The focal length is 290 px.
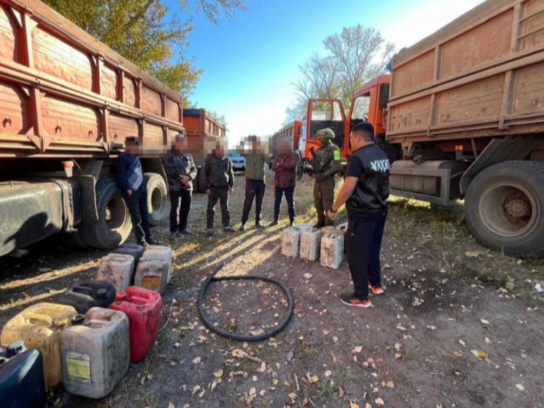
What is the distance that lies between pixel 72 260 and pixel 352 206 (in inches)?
144

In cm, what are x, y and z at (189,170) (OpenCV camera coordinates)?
(-139, -56, 490)

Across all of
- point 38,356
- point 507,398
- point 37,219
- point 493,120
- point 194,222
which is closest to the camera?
point 38,356

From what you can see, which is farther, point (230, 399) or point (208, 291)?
point (208, 291)

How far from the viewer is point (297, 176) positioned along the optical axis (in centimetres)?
1453

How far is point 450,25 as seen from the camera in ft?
15.1

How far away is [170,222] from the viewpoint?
518 centimetres

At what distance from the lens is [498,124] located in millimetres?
3882

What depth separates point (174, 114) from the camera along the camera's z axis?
6399 mm

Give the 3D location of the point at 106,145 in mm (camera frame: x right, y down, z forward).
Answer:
(-2167, -761, 3797)

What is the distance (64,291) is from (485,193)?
17.9 feet

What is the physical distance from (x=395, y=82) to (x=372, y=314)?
529 centimetres

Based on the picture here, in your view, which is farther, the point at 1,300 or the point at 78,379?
the point at 1,300

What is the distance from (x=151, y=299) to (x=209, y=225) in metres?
3.00

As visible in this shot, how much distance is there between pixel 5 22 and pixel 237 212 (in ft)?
16.8

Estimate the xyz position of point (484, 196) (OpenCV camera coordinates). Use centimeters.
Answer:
(299, -10, 417)

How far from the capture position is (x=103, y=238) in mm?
3808

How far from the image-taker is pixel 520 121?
3621mm

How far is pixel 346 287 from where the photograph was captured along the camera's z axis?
328cm

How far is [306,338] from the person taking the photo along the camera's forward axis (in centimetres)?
243

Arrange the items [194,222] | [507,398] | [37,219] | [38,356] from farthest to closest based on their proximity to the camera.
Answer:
1. [194,222]
2. [37,219]
3. [507,398]
4. [38,356]

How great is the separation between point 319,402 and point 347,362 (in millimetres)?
427

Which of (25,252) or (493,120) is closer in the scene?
(25,252)
